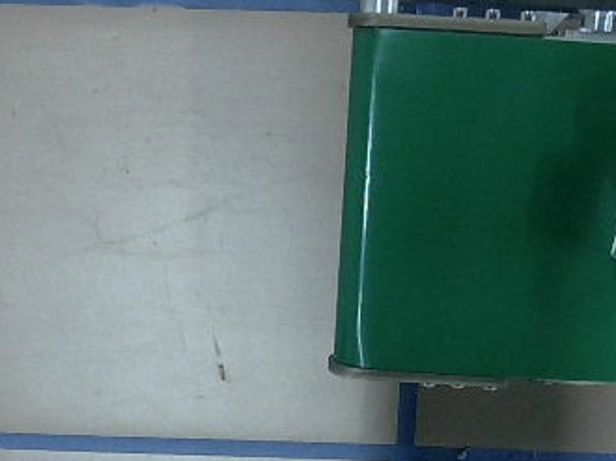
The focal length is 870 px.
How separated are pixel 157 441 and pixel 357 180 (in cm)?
20.0

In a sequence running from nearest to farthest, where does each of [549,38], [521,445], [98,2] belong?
[549,38], [98,2], [521,445]

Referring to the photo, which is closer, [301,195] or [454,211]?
[454,211]

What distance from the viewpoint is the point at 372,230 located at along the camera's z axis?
1.248ft

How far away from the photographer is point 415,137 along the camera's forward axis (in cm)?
37.4

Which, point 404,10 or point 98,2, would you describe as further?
point 98,2

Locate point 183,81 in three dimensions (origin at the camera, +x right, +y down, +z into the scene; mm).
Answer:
(-62, -75, 445)

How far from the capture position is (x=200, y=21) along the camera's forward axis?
1.443 feet

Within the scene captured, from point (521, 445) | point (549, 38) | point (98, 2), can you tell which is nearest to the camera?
point (549, 38)

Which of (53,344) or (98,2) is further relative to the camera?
(53,344)

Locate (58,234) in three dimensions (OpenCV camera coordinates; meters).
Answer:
(-0.131, 0.002, 0.460)

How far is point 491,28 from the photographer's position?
1.189ft

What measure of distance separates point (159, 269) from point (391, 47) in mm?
177

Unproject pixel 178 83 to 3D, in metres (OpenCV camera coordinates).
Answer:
(-0.065, -0.074, 0.445)

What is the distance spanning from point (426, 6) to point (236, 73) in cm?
11.2

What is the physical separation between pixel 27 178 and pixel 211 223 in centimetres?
9.8

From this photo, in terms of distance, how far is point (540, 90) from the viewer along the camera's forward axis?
36.8 cm

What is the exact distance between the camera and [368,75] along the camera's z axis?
370 mm

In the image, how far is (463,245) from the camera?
380 mm

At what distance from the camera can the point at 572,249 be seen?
379 millimetres

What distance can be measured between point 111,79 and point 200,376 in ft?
0.532

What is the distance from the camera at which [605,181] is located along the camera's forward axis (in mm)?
375

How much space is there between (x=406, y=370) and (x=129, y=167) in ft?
0.587
